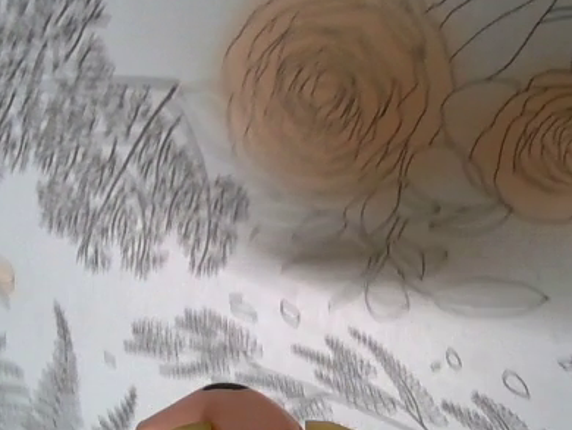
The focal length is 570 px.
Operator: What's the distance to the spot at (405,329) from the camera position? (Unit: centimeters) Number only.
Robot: 11.8
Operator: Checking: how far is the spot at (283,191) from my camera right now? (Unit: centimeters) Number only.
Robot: 11.3
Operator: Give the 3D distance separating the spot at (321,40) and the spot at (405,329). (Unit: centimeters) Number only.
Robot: 5.9
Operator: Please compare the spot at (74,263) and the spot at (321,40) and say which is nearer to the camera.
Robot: spot at (321,40)
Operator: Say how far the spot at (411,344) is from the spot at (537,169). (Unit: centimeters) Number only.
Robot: 4.2
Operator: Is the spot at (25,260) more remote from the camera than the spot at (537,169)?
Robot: yes
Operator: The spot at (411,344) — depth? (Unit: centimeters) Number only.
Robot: 11.9
